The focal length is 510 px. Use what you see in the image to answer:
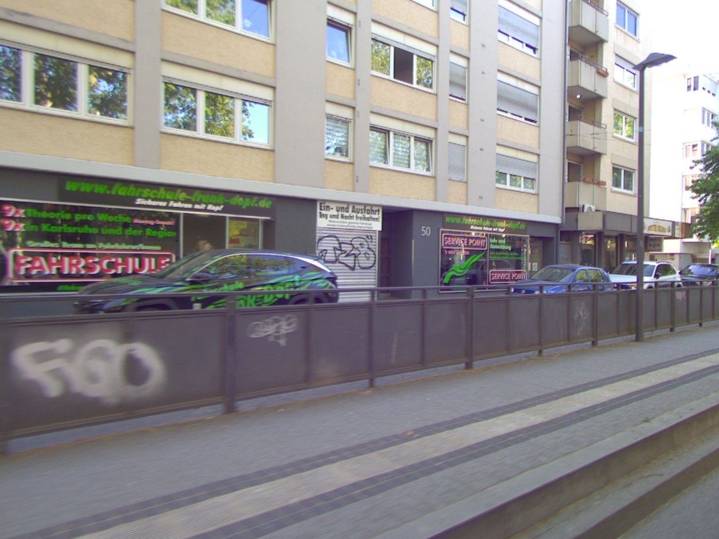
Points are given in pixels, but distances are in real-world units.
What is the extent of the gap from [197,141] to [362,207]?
16.9 feet

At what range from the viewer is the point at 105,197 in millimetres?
11925

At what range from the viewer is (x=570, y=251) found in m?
22.9

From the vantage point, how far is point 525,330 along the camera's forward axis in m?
6.49

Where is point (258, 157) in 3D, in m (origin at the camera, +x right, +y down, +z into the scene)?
(-2.67, -2.88, 13.91)

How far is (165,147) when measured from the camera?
12.6 meters

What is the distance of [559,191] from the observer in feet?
71.9

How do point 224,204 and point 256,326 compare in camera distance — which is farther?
point 224,204

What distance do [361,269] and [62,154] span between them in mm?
8237

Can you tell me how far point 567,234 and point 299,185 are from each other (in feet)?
48.1

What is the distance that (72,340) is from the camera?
3.62 metres

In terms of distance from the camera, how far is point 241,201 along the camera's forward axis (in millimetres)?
13768

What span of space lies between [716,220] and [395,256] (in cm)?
1931

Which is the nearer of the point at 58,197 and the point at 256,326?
the point at 256,326

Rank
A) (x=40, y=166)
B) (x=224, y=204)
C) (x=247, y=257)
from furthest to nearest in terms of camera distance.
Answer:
(x=224, y=204) > (x=40, y=166) > (x=247, y=257)

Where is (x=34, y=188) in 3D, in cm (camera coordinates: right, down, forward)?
(-668, -163, 1118)

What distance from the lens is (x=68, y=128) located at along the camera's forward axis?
11.4 m

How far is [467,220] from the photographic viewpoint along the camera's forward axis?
18755 mm

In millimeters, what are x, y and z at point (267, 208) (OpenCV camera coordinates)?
(-2490, -1621, 14203)

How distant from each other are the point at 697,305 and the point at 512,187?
36.6 feet

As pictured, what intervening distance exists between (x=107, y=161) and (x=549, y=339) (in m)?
10.0

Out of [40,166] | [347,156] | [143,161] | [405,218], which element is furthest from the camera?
[405,218]

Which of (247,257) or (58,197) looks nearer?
(247,257)
